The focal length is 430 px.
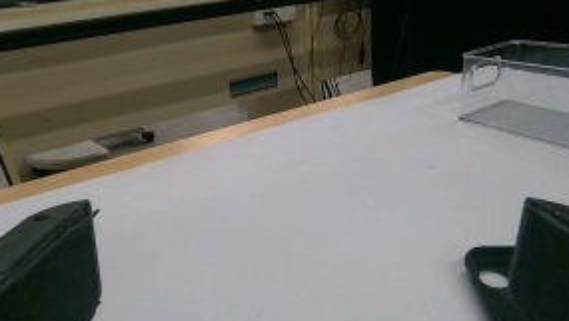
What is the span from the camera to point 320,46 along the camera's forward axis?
1801mm

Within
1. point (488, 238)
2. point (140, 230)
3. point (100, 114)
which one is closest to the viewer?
point (488, 238)

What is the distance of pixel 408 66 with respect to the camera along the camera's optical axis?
5.367 ft

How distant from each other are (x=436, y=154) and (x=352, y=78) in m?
1.555

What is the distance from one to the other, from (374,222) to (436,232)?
1.70 inches

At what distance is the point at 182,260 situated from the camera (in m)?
0.295

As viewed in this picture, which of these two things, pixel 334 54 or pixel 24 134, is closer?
pixel 24 134

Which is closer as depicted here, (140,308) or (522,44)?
(140,308)

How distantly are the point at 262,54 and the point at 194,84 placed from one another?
292 millimetres

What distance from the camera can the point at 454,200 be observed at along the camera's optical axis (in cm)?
34.9

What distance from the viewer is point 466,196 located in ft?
1.158

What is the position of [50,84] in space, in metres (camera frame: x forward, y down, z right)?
(1.304, -0.235, -0.722)

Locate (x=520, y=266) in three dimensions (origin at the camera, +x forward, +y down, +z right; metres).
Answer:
(0.089, 0.021, 0.047)

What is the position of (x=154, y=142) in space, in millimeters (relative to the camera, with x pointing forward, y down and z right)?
(2155, -90, -655)

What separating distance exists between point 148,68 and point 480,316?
1401 mm

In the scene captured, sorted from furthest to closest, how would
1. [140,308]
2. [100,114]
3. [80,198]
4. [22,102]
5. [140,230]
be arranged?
[100,114]
[22,102]
[80,198]
[140,230]
[140,308]

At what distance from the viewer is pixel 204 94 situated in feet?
5.245

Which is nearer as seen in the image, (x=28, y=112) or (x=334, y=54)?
(x=28, y=112)

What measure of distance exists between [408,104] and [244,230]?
1.136ft

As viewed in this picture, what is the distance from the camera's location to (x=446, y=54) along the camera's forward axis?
156.2 cm

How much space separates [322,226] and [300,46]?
150.2 centimetres

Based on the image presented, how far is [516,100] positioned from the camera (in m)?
0.455

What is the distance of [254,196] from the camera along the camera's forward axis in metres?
0.373
